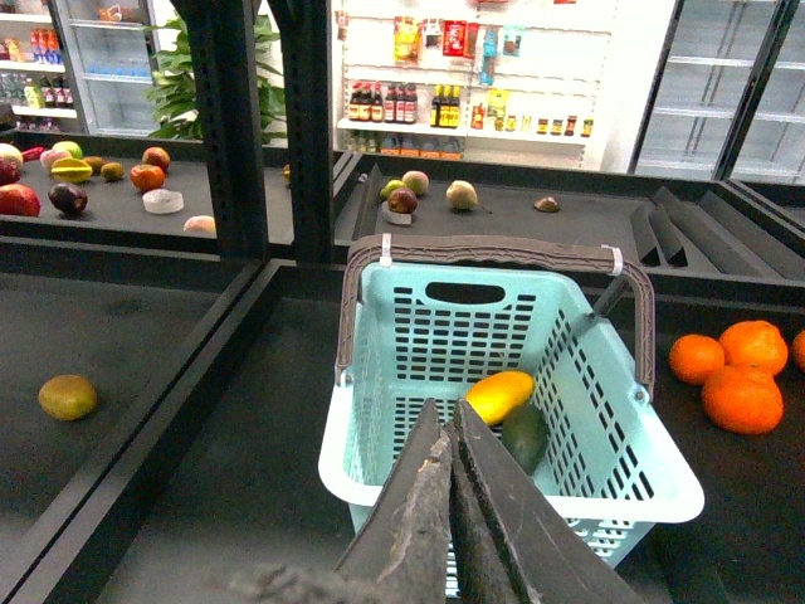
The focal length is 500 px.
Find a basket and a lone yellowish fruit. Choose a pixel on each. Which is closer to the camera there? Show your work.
Basket: at (503, 365), depth ~ 71.4 cm
Lone yellowish fruit: at (67, 398), depth ~ 64.1 cm
Depths: 64.1 < 71.4
Closer: lone yellowish fruit
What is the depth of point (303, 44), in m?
0.785
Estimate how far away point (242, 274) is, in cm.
90.8
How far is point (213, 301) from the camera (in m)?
0.940
